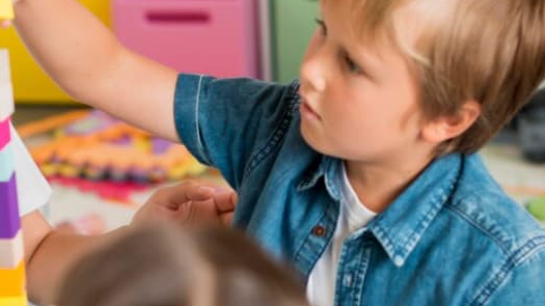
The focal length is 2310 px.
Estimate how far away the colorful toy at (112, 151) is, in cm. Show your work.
Edges: (30, 151), (206, 167)
True size ≈ 30.8 cm
Size in pixels = √((206 − 30)² + (167 − 151)²) = 177 px
Depth = focal length × true size ÷ size in pixels = 2310 × 30.8 ÷ 177 = 402.0 cm
